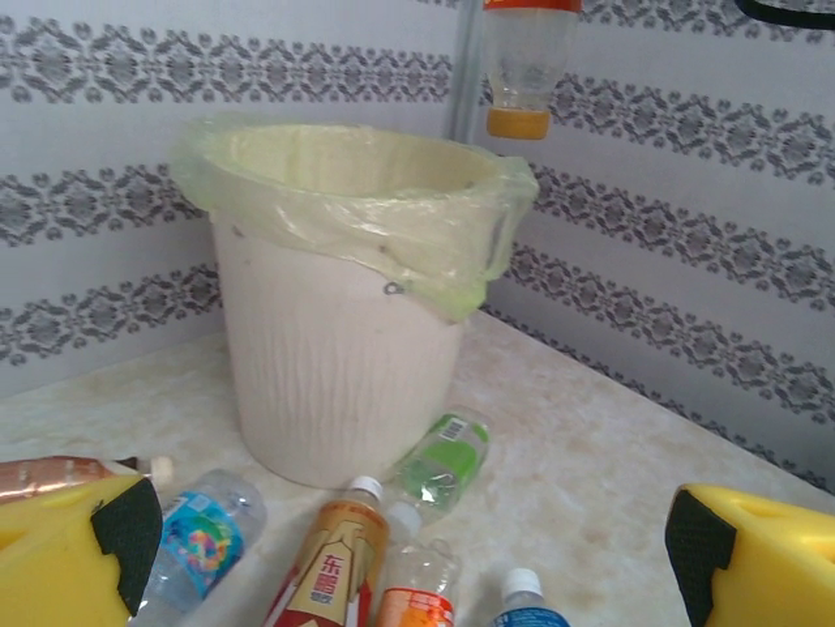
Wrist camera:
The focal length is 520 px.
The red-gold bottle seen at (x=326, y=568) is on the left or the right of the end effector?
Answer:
left
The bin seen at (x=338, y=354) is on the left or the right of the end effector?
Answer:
left
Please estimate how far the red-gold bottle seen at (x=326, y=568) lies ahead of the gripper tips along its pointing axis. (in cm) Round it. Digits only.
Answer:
17
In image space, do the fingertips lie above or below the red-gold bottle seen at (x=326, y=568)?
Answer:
above
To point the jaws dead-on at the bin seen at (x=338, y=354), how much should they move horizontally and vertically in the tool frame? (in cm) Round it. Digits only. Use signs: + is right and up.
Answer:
[-6, -13]
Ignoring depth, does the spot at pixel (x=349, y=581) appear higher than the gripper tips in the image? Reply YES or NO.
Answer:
NO
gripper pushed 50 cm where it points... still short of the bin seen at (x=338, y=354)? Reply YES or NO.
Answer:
NO
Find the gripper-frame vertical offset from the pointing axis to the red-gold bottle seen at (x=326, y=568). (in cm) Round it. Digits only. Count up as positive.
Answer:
-24
